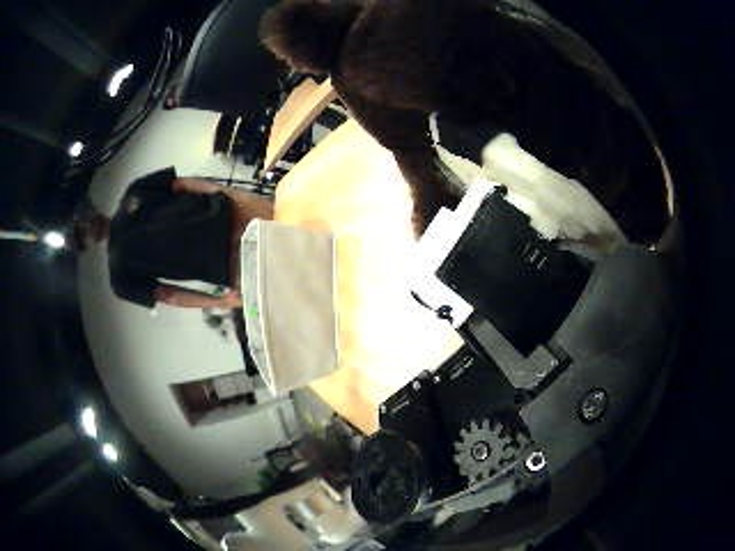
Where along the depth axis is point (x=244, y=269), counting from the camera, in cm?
42.2cm
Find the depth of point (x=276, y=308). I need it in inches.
10.8in
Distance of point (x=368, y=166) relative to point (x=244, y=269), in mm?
412mm
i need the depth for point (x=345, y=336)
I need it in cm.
35.6cm
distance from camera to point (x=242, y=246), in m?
0.409m
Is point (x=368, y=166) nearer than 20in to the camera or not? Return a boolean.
true
